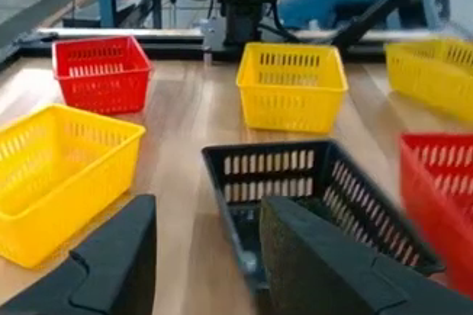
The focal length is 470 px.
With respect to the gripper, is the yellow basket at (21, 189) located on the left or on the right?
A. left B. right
A
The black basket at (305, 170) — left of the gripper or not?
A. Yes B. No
B
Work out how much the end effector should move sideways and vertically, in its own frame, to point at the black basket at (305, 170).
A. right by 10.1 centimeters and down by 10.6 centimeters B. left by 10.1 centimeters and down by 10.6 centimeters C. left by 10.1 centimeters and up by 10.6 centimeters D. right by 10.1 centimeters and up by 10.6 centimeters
A
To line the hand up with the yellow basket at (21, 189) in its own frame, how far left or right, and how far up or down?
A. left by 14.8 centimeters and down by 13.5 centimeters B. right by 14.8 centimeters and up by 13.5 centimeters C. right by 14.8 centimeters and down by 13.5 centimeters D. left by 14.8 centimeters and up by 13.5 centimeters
A
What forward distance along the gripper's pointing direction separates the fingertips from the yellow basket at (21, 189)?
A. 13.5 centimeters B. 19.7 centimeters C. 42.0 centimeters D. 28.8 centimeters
D
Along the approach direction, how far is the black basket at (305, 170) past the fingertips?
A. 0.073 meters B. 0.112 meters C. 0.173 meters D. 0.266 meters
D
